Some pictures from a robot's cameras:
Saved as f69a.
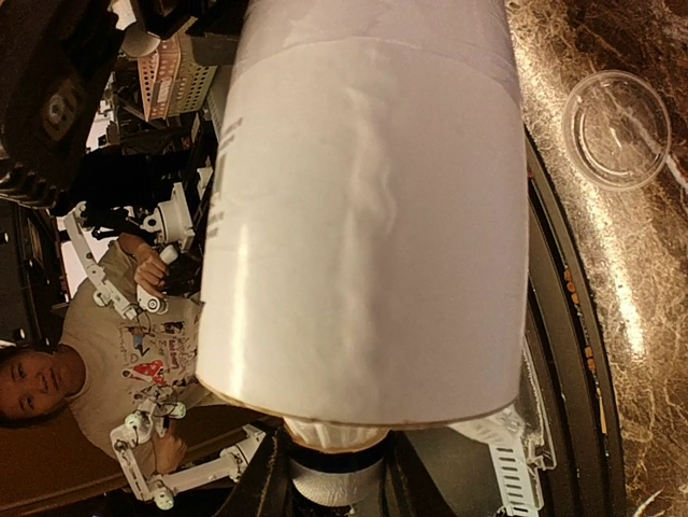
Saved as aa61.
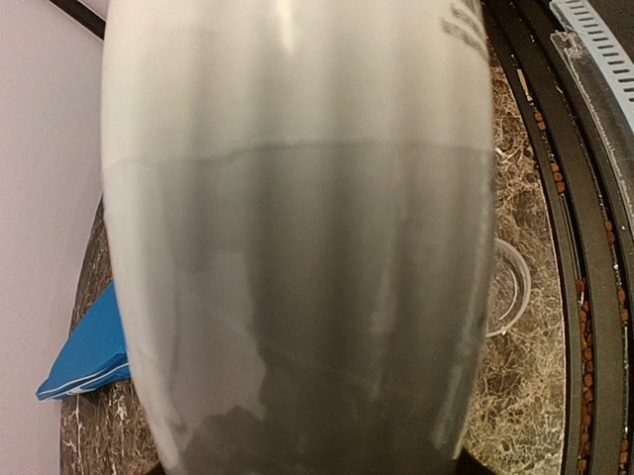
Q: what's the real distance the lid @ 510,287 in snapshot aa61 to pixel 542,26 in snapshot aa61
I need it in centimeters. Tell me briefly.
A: Somewhere around 26.0 cm.
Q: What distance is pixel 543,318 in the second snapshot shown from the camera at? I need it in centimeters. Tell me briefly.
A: Estimated at 17.4 cm.
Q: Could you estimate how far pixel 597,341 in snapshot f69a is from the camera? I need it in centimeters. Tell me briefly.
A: 19.4 cm, roughly.
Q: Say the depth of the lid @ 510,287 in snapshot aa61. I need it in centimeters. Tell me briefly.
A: Maybe 19.2 cm.
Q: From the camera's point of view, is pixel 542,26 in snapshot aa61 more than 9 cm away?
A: Yep.
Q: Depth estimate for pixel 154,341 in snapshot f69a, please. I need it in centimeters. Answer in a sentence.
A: I'd estimate 90.7 cm.
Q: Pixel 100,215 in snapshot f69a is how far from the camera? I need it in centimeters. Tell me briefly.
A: Approximately 79.7 cm.
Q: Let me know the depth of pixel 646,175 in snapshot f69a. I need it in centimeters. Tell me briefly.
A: 14.9 cm or so.
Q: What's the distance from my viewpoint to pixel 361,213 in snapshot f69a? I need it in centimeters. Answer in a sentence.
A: The camera is 4.8 cm from pixel 361,213 in snapshot f69a.
